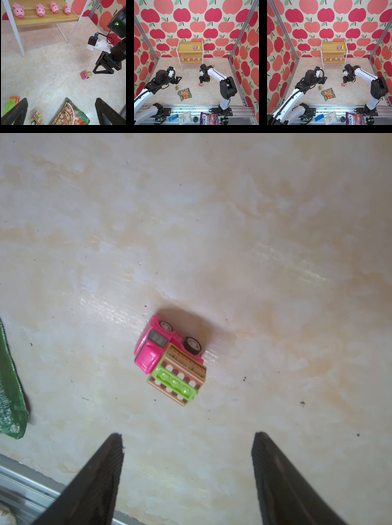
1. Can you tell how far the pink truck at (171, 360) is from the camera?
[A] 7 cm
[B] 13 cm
B
